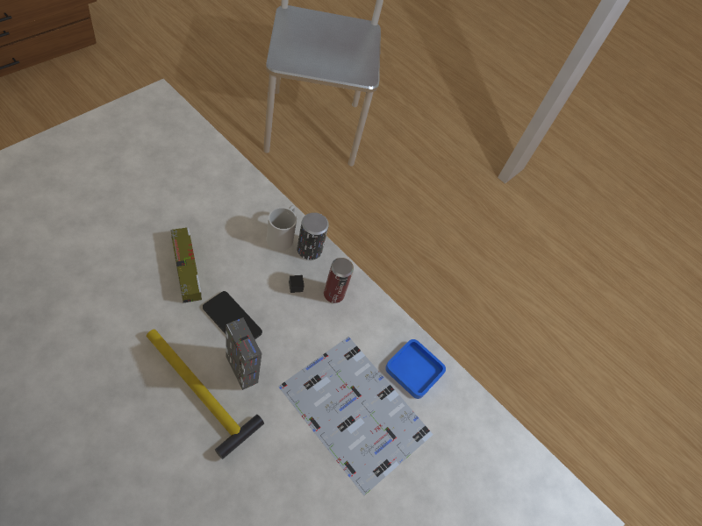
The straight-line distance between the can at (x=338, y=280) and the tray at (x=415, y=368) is 0.9 feet.
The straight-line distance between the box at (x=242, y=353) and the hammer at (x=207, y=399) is 0.5 feet.
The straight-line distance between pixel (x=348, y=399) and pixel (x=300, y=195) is 4.5 feet.
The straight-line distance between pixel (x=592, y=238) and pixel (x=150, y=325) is 6.8 feet.
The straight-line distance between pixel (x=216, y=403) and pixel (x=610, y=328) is 5.9 feet.
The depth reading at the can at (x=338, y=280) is 4.5 feet.
